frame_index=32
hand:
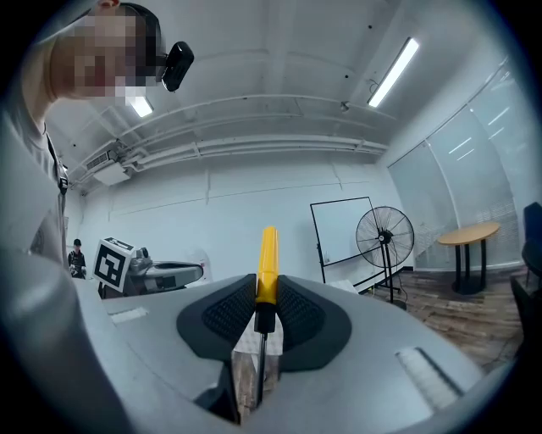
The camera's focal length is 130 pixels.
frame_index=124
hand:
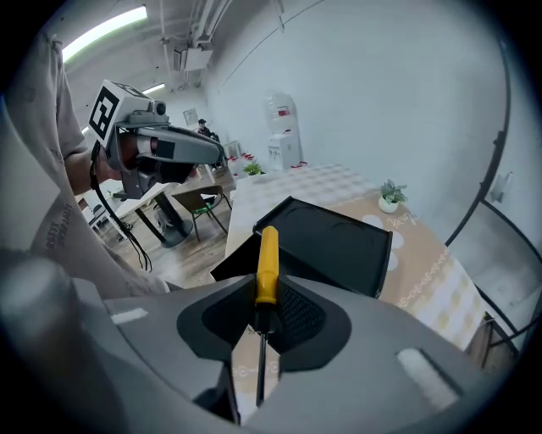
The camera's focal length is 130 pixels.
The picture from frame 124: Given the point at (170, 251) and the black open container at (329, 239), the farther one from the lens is the point at (170, 251).
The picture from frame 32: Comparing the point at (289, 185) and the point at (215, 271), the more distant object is the point at (289, 185).
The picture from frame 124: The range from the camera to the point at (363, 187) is 0.44 m.
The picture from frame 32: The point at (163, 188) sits 1.90 m from the camera.
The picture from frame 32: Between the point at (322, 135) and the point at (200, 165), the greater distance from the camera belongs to the point at (200, 165).
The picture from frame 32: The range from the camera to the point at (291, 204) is 2.01 m.
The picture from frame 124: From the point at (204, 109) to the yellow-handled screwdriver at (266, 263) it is 5.65 m.
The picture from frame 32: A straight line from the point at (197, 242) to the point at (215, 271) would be 0.53 m long.
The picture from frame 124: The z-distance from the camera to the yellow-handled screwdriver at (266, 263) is 0.11 m.
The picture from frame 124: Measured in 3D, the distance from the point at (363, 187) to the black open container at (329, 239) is 0.37 m.
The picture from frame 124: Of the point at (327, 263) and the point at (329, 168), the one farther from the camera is the point at (329, 168).
